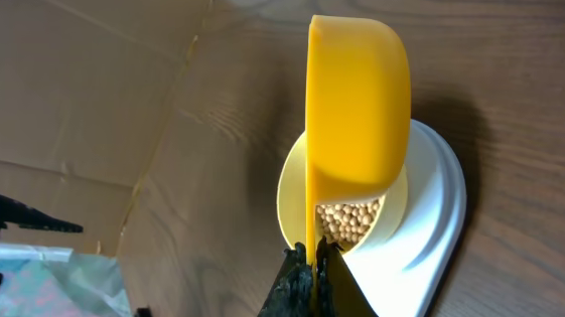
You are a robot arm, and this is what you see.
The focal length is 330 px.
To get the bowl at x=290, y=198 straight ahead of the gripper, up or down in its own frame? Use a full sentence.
In the gripper's frame, pointing straight at the bowl at x=290, y=198 requires the gripper to move down.
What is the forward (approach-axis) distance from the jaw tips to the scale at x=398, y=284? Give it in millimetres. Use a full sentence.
The scale at x=398, y=284 lies ahead of the gripper tips, along the gripper axis, by 119 millimetres.
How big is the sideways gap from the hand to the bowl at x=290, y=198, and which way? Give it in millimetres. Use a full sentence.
The left-right offset of the bowl at x=290, y=198 with respect to the end effector is 14 millimetres left.
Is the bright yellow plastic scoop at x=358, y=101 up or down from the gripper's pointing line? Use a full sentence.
In the gripper's frame, the vertical direction toward the bright yellow plastic scoop at x=358, y=101 is up.
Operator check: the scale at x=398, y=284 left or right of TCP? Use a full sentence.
In this image, the scale at x=398, y=284 sits on the gripper's right.
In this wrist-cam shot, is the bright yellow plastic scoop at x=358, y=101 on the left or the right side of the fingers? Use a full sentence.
In the photo, the bright yellow plastic scoop at x=358, y=101 is found to the right of the gripper.
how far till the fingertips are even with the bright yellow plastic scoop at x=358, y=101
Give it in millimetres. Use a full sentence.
To be level with the bright yellow plastic scoop at x=358, y=101, the gripper must still advance 21 millimetres.
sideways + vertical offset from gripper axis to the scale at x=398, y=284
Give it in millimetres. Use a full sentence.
The alignment correction needed for the scale at x=398, y=284 in gripper coordinates is 73 millimetres right and 123 millimetres down.
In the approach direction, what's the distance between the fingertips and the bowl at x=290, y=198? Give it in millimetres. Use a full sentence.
Only counting the approach direction, the bowl at x=290, y=198 is forward of the fingertip plane by 185 millimetres.
